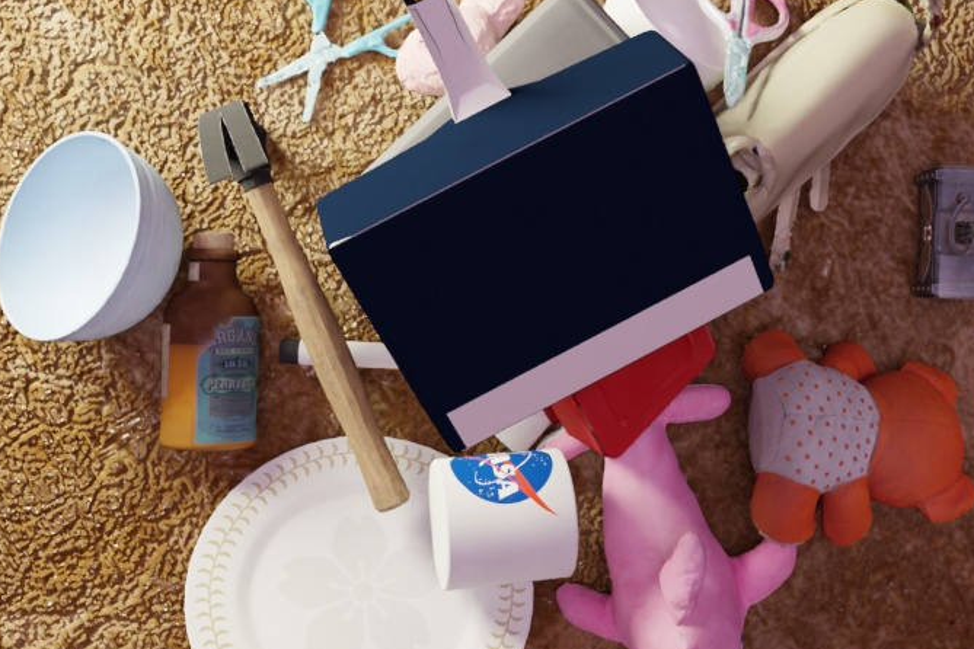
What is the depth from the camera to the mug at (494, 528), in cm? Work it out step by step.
Edges: (429, 517), (577, 517)
Actual size across the view ≈ 10.6 cm
Size in the image = 577 - 429 = 148 px
Focal length ≈ 1340 px
Depth = focal length · actual size / size in the image = 1340 · 10.6 / 148 = 96.0 cm
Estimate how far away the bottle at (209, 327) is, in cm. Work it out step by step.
Edges: (215, 231), (208, 450)
Actual size across the view ≈ 16.0 cm
Size in the image = √((215 - 208)² + (450 - 231)²) = 219 px
Depth = focal length · actual size / size in the image = 1340 · 16.0 / 219 = 97.9 cm
